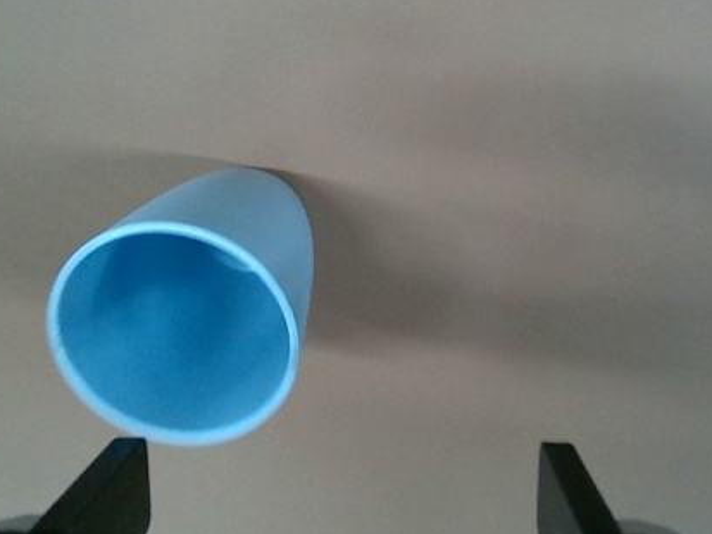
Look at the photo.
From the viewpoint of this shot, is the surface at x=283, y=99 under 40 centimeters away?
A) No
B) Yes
B
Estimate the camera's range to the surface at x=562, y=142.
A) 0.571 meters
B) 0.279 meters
B
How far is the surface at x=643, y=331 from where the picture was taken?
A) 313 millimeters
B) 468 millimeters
A
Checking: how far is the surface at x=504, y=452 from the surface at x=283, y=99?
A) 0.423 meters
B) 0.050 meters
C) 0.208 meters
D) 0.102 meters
C
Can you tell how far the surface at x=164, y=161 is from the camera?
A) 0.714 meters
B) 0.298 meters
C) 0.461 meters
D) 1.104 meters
B
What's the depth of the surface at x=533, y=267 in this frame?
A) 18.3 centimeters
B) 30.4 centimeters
B
